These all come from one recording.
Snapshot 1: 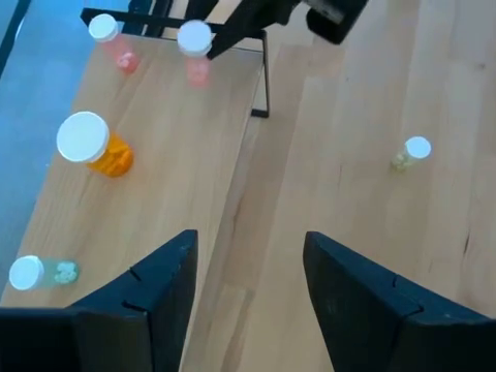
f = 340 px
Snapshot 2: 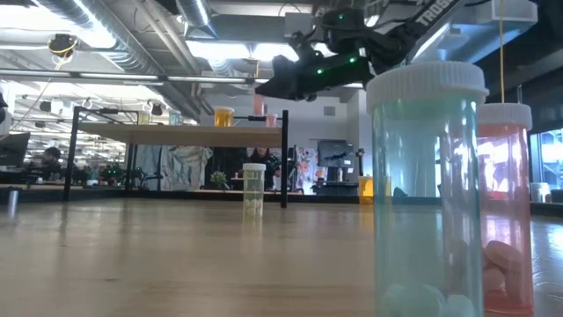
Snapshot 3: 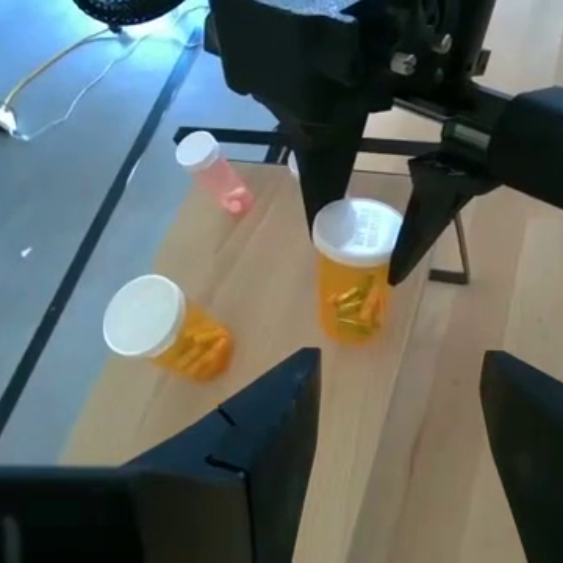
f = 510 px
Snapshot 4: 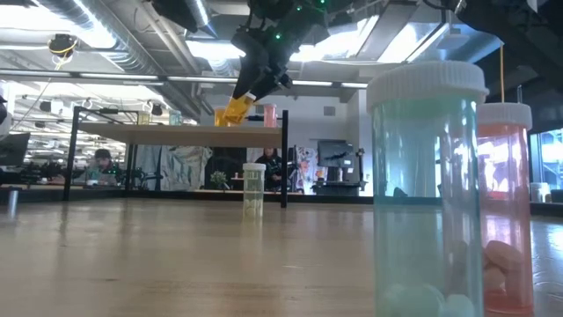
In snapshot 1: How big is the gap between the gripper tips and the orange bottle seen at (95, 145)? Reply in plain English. The orange bottle seen at (95, 145) is located 217 mm from the end effector's fingertips.
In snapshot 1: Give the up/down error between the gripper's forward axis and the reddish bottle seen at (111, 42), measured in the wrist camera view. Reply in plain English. The up/down offset of the reddish bottle seen at (111, 42) from the tool axis, in the gripper's frame, is 79 mm up.
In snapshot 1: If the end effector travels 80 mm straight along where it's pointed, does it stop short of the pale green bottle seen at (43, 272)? yes
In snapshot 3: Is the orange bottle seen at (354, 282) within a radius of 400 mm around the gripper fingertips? yes
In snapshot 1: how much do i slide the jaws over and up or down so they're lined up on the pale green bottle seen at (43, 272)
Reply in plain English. Lining the jaws up with the pale green bottle seen at (43, 272) requires a translation of 160 mm to the left and 105 mm down.
